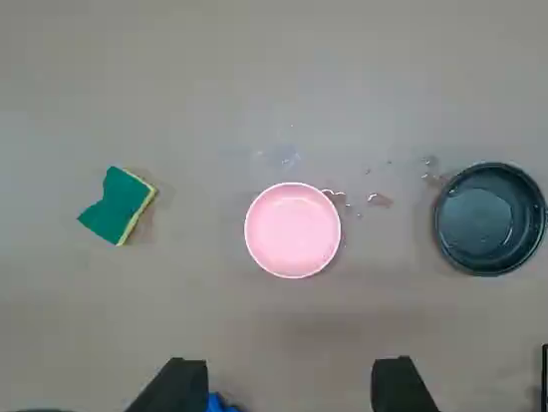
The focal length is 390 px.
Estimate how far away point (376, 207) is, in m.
0.585
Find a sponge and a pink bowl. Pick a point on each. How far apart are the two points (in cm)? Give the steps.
Sponge: pixel (111, 218), depth: about 57.7 cm
Pink bowl: pixel (292, 221), depth: about 58.1 cm
Difference across the image: about 27.3 cm
Depth difference = 58.1 - 57.7 = 0.4 cm
Total distance = sqrt(difference across the image^2 + depth difference^2) = sqrt(27.3^2 + 0.4^2) = 27.3 cm
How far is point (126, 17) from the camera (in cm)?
56.4
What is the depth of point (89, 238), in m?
0.605
